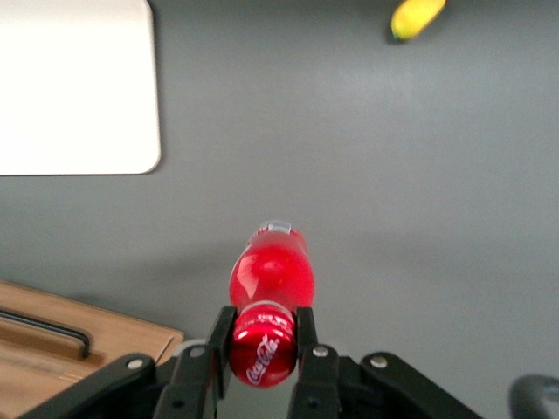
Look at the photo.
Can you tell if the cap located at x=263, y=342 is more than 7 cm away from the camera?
yep

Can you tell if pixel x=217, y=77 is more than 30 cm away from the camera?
yep

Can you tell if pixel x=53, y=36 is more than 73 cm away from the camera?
nope

